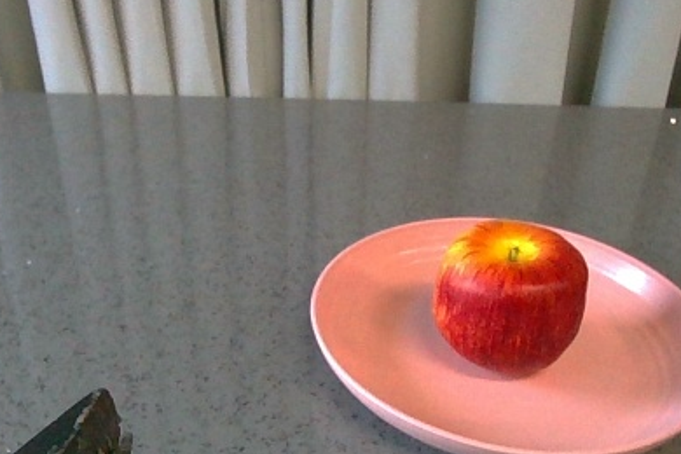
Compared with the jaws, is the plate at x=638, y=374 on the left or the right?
Right.
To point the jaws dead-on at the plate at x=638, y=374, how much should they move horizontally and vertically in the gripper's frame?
0.136 m to the right / 0.148 m down.
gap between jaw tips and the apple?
Around 0.213 m.
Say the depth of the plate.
Around 0.333 m.
